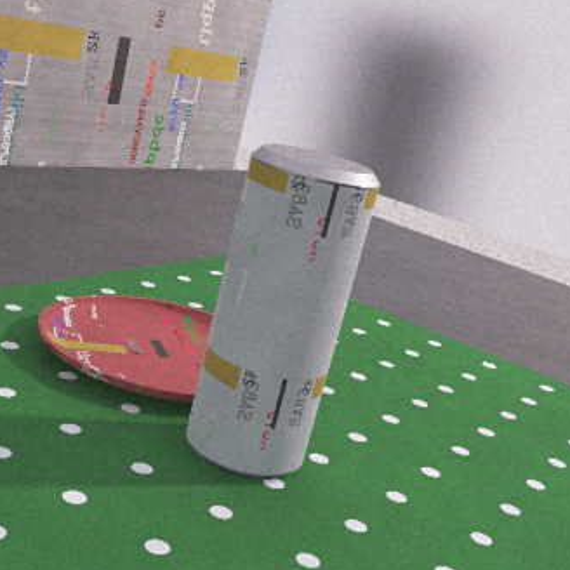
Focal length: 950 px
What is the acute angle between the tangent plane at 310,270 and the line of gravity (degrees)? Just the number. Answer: 0
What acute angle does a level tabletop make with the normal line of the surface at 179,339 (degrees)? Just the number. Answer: 90
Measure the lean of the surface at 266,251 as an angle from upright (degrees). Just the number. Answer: 0
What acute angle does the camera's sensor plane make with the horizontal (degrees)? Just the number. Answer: 75
